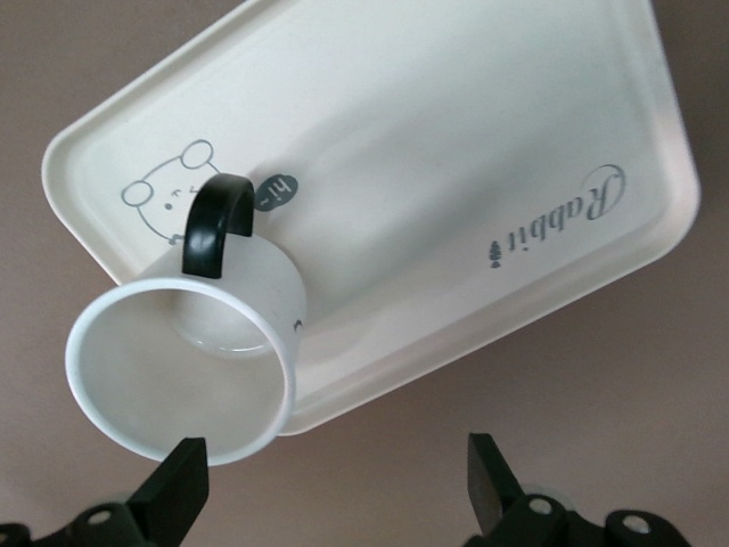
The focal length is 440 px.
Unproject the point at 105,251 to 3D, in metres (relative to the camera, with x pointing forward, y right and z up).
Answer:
(0.249, -0.149, 0.015)

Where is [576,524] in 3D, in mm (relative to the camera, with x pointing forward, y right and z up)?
(102, 49, -58)

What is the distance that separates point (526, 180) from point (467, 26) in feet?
0.274

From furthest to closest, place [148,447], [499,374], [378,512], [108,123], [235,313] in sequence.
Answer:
[378,512]
[499,374]
[235,313]
[108,123]
[148,447]

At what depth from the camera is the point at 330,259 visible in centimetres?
25.6

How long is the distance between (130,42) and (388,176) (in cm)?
14.2

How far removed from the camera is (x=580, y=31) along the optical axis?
21.2cm

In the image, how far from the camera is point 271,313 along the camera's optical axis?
184 millimetres

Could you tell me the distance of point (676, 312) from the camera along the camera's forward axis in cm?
27.6

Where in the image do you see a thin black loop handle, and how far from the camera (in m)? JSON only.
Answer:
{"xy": [215, 225], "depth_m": 0.175}

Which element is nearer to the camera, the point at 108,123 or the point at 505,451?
the point at 108,123

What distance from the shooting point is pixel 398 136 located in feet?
0.755

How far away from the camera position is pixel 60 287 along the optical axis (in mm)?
263

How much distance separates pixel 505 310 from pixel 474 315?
19mm

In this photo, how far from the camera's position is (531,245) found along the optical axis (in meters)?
0.256

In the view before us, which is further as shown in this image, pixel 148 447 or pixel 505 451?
pixel 505 451

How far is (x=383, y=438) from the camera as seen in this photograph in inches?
12.21

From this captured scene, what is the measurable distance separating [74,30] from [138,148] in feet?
0.192
